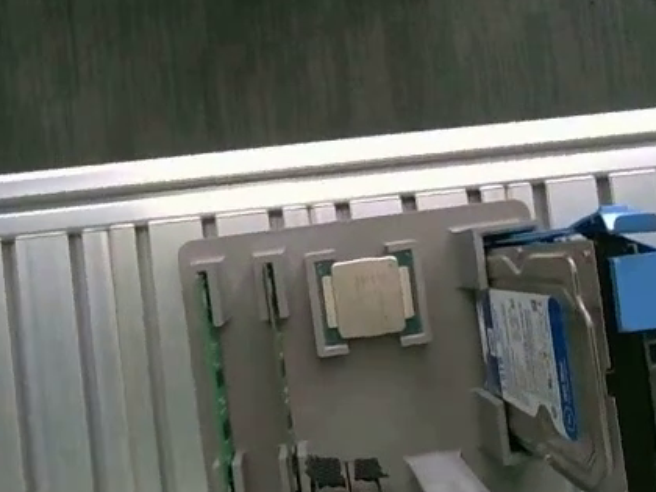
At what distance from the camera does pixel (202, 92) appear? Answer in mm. 1197 millimetres
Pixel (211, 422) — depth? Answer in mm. 353 millimetres
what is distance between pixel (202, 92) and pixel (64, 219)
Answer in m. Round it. 0.89 metres
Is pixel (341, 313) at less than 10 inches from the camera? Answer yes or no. No
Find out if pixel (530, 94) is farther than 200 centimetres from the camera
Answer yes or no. No
